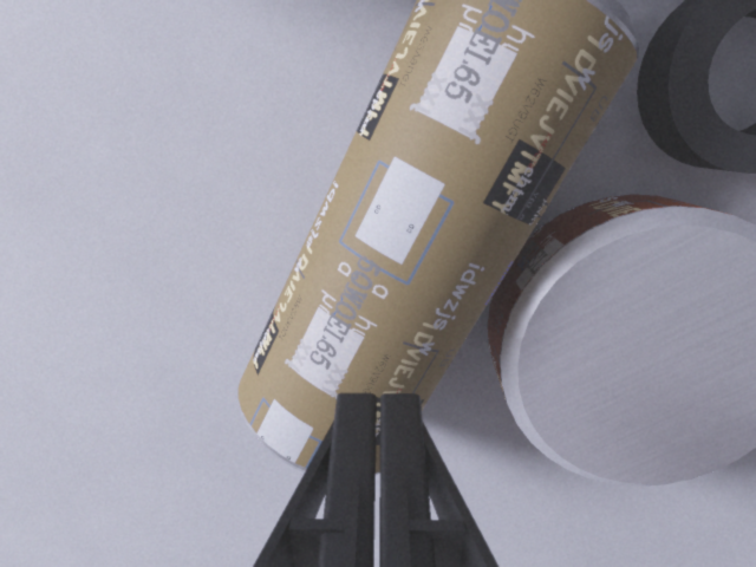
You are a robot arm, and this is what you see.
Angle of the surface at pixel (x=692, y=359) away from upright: 90 deg
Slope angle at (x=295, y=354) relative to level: 33 deg
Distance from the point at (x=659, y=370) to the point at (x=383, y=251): 8.5 centimetres
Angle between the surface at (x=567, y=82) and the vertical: 68 deg
